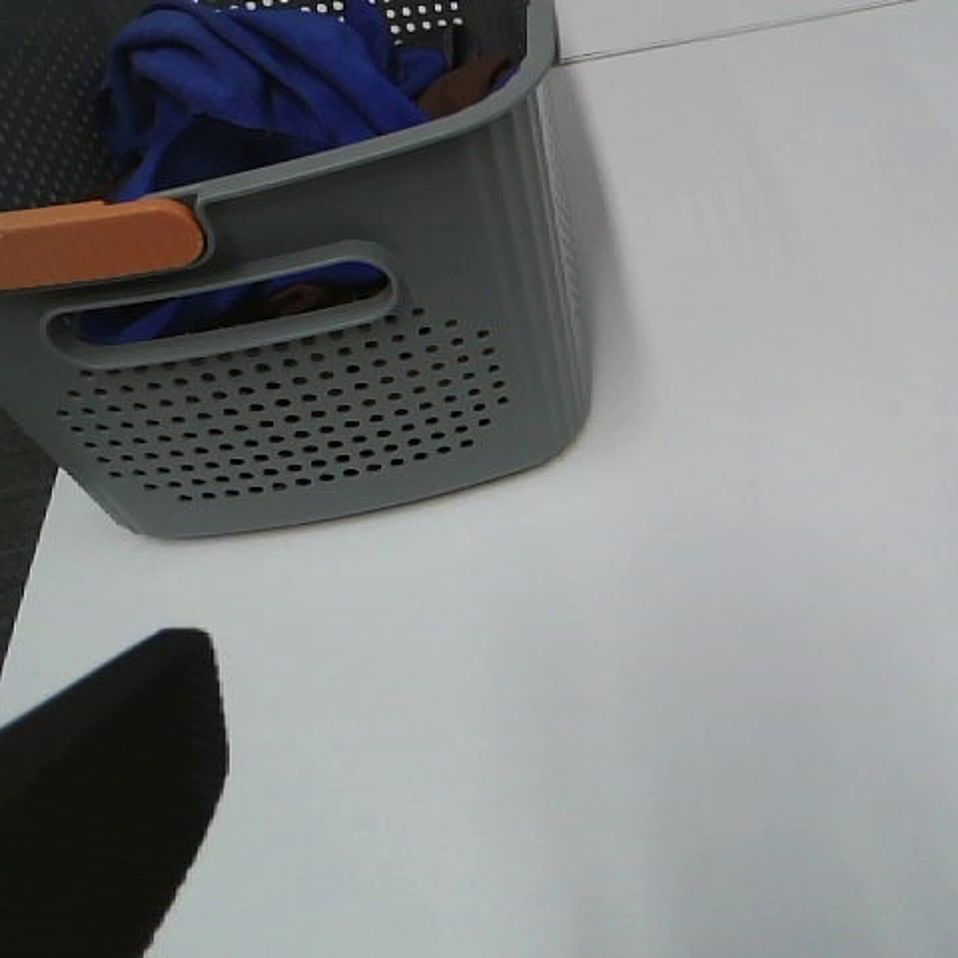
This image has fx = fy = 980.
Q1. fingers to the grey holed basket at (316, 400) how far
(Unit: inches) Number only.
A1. 11.6

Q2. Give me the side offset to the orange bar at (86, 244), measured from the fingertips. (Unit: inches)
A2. left by 6.2

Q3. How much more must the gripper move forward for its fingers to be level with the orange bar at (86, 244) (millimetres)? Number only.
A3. 208

